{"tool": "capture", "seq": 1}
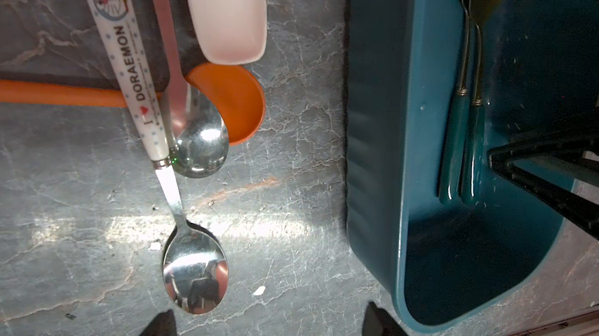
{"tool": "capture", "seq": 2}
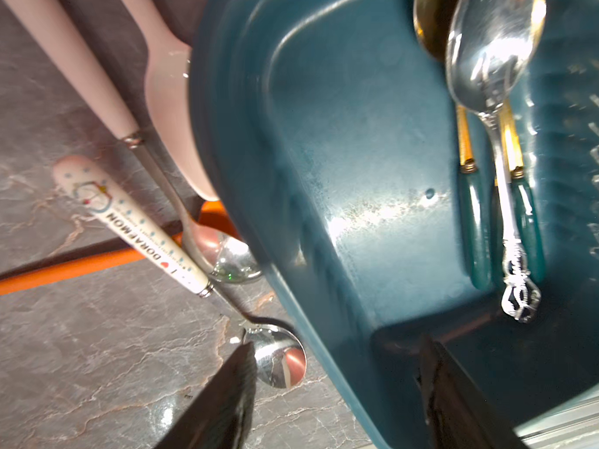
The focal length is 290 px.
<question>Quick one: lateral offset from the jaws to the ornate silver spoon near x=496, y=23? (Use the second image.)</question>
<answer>right: 67 mm</answer>
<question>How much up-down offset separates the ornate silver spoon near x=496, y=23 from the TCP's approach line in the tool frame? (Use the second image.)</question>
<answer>up: 91 mm</answer>
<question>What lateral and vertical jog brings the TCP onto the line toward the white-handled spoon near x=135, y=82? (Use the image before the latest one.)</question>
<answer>left: 58 mm, then up: 60 mm</answer>
